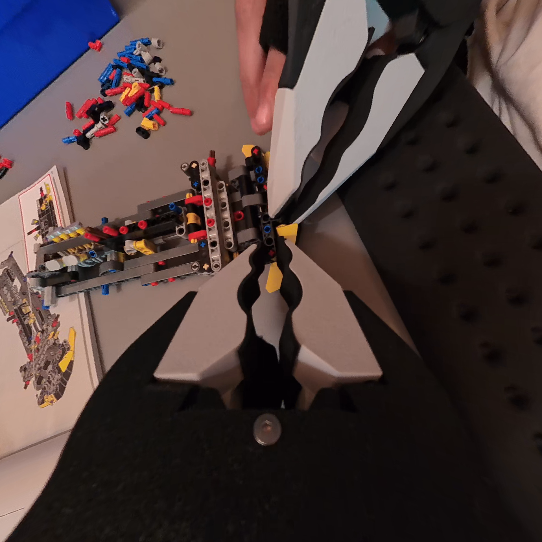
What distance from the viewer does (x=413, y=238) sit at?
13.4cm

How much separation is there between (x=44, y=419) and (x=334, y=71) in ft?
1.034

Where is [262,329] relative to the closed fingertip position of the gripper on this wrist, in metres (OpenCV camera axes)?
(-0.007, 0.057, 0.013)

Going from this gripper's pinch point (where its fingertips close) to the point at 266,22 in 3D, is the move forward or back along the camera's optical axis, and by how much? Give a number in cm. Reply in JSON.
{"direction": "back", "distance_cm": 4.4}

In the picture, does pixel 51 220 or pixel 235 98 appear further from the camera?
pixel 51 220

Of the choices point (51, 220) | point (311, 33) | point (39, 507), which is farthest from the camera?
point (51, 220)

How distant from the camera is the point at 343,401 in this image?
6.0cm

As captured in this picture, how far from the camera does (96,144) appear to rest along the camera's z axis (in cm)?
24.2

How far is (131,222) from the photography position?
188mm

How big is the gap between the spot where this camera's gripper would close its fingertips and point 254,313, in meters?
0.051

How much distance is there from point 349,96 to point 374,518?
0.175 meters

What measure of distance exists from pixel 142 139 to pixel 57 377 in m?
0.232

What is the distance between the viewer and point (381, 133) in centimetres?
12.8

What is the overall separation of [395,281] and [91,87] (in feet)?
1.231

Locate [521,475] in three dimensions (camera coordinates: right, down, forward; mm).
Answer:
(116, 95, 105)

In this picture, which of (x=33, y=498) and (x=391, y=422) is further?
(x=33, y=498)

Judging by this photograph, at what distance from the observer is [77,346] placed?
19.6cm

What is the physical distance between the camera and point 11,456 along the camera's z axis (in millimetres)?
175

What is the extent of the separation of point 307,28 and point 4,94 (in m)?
0.386

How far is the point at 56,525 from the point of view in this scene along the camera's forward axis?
1.52 inches

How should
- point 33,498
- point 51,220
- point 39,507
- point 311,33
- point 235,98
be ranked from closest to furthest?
point 39,507, point 311,33, point 33,498, point 235,98, point 51,220

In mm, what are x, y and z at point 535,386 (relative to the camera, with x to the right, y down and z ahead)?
(127, 55, 109)

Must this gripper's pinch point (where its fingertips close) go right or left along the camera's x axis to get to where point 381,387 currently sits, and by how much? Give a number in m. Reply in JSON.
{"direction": "right", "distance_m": 0.030}

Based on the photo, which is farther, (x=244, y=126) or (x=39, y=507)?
(x=244, y=126)

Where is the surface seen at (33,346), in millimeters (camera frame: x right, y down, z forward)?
(-216, 69, 207)

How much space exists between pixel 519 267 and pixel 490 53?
0.154m

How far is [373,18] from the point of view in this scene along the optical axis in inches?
4.23
